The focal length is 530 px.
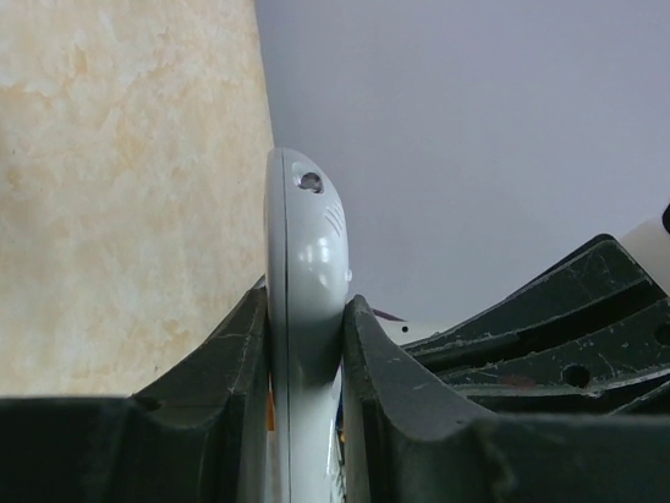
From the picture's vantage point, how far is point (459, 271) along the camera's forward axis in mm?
877

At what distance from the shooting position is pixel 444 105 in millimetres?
800

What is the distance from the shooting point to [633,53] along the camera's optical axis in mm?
733

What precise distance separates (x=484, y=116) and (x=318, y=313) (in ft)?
2.44

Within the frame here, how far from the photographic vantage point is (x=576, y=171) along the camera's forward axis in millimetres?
795

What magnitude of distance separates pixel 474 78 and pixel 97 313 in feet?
2.06

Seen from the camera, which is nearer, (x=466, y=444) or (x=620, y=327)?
(x=466, y=444)

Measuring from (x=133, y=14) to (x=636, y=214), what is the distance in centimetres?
73.0

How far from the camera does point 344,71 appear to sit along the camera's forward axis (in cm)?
81.0

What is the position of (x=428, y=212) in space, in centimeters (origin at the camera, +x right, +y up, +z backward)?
(14.8, 6.3, -85.6)

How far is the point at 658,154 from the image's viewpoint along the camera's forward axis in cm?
76.8

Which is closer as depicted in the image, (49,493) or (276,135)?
(49,493)

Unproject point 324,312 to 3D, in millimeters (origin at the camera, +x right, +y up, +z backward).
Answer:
(-3, -14, -120)

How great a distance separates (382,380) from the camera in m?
0.09

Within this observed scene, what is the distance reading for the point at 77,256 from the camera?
14.14 inches

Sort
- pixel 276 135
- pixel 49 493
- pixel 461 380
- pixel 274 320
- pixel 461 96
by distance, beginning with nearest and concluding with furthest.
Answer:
pixel 49 493 → pixel 274 320 → pixel 461 380 → pixel 461 96 → pixel 276 135

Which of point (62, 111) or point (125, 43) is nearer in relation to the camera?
point (62, 111)

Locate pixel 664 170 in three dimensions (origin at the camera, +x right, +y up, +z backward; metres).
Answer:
(0.469, 0.116, -0.773)

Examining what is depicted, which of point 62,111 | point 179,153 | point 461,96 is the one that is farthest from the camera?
point 461,96

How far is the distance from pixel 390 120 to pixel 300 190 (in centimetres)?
73.0

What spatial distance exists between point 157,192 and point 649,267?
38.6 cm

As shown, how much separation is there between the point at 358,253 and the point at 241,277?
11.69 inches

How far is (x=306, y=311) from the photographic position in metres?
0.12
